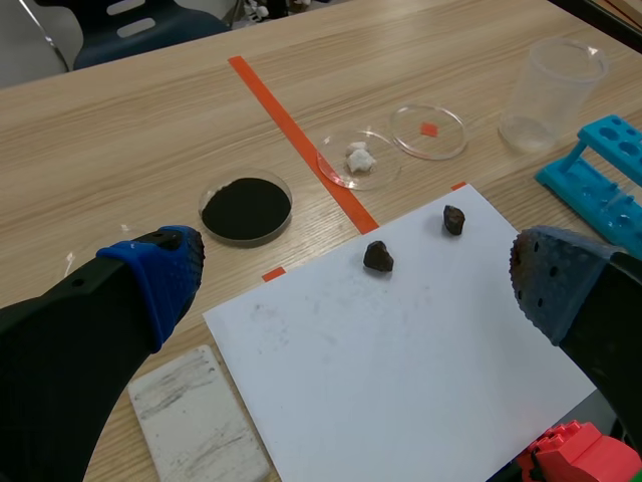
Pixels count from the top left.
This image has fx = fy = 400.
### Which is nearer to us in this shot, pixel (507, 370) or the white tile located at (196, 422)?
Going with the white tile located at (196, 422).

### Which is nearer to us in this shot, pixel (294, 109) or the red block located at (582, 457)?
Going with the red block located at (582, 457).

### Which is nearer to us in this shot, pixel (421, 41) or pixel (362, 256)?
Going with pixel (362, 256).

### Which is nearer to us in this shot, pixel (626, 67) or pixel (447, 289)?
Going with pixel (447, 289).

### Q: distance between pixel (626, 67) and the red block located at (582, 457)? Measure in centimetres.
Estimated: 57.4 centimeters.

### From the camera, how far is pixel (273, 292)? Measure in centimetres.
I'd estimate 33.4 centimeters.

